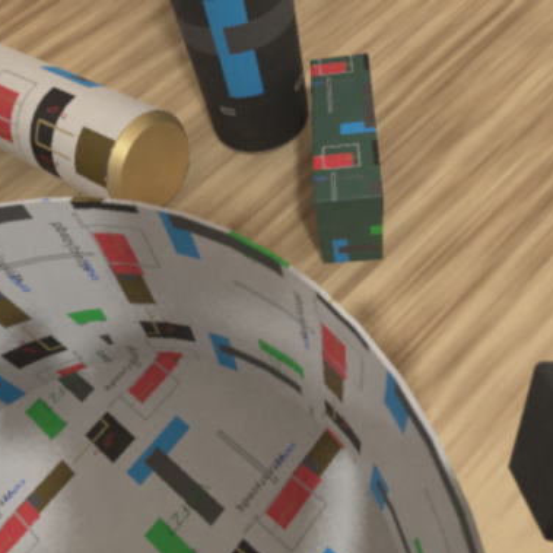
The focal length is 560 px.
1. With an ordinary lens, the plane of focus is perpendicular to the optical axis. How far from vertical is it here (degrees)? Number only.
58
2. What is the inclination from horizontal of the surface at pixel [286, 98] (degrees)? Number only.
90
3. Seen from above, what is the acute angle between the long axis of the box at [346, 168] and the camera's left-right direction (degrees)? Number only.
89
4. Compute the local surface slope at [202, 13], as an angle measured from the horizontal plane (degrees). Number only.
90
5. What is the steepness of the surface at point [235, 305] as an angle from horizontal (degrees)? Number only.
85
